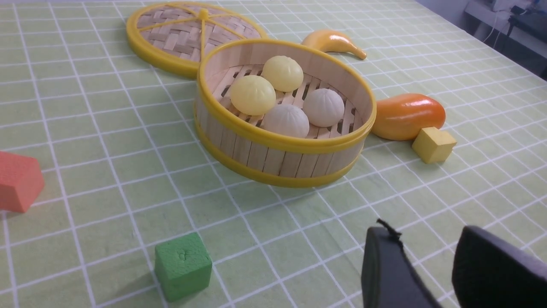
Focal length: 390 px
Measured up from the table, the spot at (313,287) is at 0.000 m.
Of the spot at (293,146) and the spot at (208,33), the spot at (208,33) is lower.
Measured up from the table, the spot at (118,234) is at 0.000 m.
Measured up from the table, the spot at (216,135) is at 0.029 m.
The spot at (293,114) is 0.061 m above the table.
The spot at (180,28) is 0.030 m above the table.
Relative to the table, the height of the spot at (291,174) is 0.017 m.
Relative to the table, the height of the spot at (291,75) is 0.047 m.
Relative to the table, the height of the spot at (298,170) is 0.024 m.
